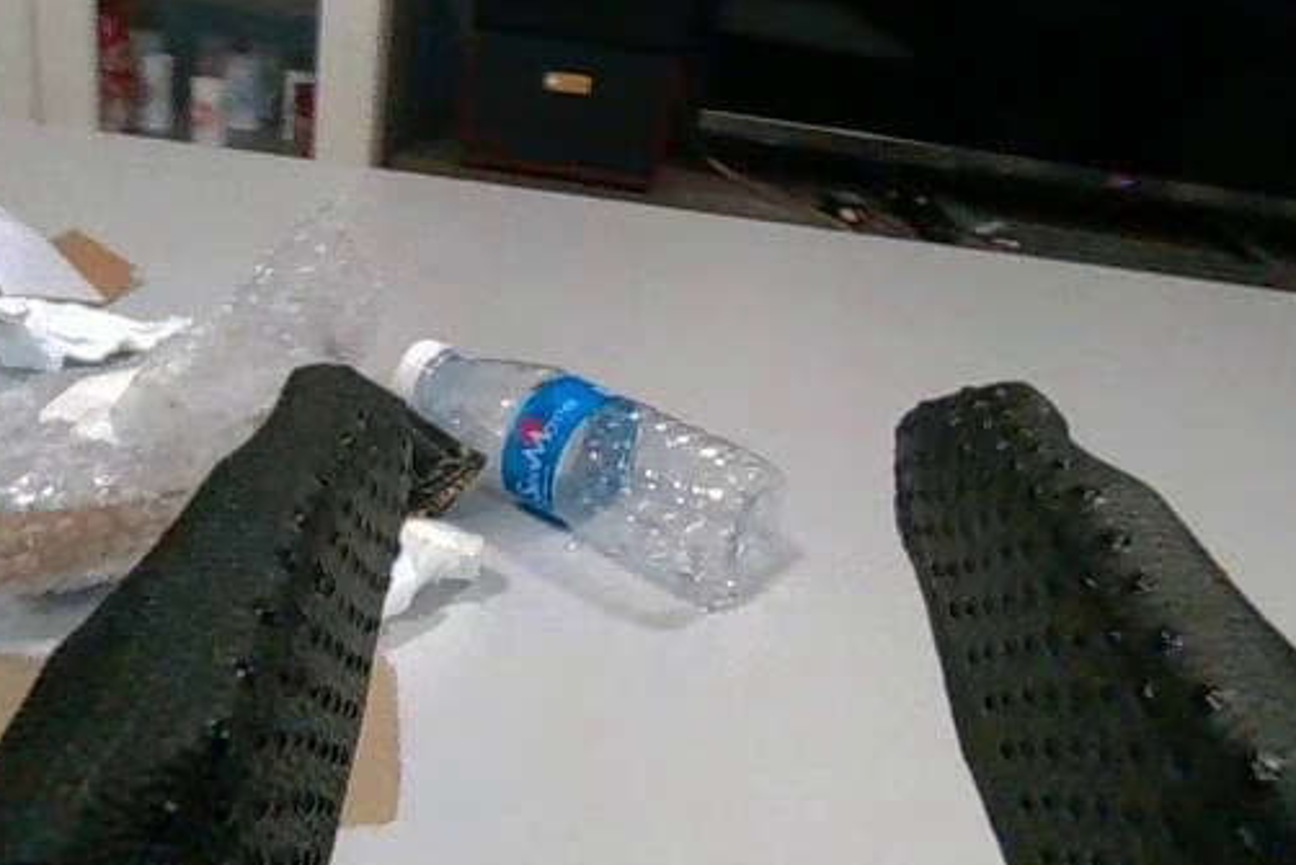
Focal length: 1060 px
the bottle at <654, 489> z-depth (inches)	13.3
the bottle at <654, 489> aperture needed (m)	0.047
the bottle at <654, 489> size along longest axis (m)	0.155
